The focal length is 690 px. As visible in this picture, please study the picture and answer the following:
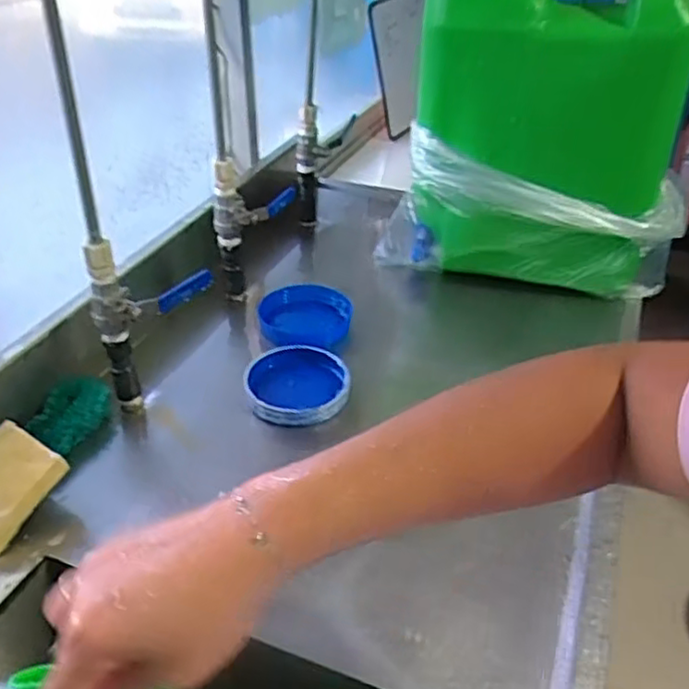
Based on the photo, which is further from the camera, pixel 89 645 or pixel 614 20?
pixel 614 20

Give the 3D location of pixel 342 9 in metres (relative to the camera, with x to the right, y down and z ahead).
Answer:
(-0.005, -0.674, 1.394)

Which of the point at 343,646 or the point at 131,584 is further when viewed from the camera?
the point at 343,646

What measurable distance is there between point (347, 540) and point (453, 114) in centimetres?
85.8

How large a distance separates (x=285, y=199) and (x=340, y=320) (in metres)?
0.183

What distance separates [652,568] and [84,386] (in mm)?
1150

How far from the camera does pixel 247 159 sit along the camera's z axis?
1212 millimetres

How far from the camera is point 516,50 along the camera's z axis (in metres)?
0.864

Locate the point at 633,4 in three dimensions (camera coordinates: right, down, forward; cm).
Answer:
(32.3, -38.1, 77.5)

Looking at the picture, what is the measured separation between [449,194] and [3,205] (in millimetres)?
564

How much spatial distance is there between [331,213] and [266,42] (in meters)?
0.320

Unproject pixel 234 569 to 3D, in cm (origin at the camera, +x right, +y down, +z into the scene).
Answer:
(-4.8, 9.8, 30.2)

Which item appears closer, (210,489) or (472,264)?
(210,489)

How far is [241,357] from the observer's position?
3.384 ft

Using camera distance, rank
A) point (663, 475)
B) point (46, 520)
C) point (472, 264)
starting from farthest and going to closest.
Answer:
point (472, 264), point (46, 520), point (663, 475)

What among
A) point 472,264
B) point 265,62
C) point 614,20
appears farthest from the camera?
point 265,62

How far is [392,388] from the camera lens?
957mm

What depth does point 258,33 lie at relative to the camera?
1150 mm

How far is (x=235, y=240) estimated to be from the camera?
3.007ft

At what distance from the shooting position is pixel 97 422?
73.9cm

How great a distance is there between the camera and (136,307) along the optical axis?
0.701 m

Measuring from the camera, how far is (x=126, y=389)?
771 mm

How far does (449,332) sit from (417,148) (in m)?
0.264
